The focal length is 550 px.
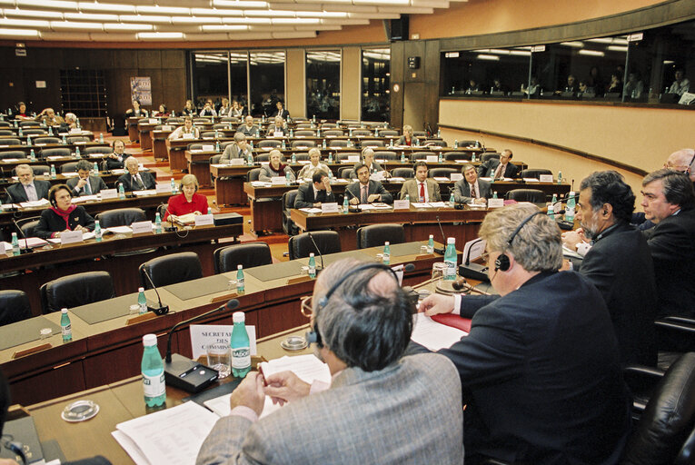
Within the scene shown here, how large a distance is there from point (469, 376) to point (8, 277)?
439 cm

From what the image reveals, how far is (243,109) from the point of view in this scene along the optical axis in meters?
19.3

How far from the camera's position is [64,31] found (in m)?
17.3

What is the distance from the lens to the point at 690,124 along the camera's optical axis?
6.49 metres

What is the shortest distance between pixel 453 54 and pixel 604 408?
13629 mm

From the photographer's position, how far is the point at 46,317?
124 inches

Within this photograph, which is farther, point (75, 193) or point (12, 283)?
point (75, 193)

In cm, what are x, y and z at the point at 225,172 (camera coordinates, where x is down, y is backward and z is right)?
(-99, -900, -199)

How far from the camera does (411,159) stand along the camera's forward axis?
1062cm

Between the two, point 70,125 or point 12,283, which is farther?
point 70,125

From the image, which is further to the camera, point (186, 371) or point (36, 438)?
point (186, 371)

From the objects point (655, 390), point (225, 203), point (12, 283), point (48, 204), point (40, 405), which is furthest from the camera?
point (225, 203)

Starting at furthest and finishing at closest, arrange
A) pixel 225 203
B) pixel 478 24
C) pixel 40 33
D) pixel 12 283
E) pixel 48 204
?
pixel 40 33 > pixel 478 24 > pixel 225 203 > pixel 48 204 > pixel 12 283

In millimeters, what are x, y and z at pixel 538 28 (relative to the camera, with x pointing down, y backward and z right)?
(-4076, -11008, 3813)

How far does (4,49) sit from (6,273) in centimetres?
1883

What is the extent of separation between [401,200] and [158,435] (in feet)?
16.1

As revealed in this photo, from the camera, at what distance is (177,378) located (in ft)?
7.16

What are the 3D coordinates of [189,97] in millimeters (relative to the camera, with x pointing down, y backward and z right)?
(-5231, -21359, -6130)

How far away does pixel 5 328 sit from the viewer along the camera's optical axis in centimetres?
299

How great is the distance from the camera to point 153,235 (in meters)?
5.31

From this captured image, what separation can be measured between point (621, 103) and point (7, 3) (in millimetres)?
11854

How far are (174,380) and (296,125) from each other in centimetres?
1362

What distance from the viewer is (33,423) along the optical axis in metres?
1.96
